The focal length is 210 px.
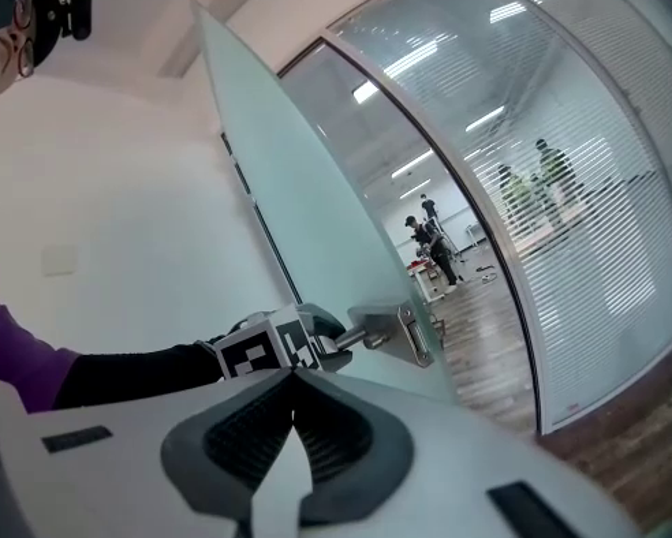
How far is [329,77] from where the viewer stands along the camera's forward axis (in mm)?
2350

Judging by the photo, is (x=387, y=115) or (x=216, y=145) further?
(x=387, y=115)

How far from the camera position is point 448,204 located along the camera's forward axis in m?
5.82

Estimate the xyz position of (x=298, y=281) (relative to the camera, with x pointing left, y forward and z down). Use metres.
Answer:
(0.184, 1.000, 0.065)

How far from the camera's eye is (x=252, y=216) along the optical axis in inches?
40.88

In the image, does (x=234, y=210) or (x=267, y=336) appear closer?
(x=267, y=336)

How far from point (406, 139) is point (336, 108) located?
2067 millimetres

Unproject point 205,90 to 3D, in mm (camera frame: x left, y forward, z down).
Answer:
(962, 1104, -1437)

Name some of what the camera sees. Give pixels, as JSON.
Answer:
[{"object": "handle", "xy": [385, 322]}, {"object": "door", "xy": [298, 215]}]

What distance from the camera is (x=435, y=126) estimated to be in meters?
0.69

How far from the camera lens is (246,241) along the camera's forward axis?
0.93 m

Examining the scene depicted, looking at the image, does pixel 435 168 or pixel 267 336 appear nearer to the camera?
pixel 267 336

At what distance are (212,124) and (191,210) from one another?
0.88 metres

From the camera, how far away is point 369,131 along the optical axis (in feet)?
11.94

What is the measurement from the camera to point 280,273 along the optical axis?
1030 millimetres

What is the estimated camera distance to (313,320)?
268mm

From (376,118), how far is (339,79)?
1.15 m

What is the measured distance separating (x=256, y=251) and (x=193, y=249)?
32.3cm
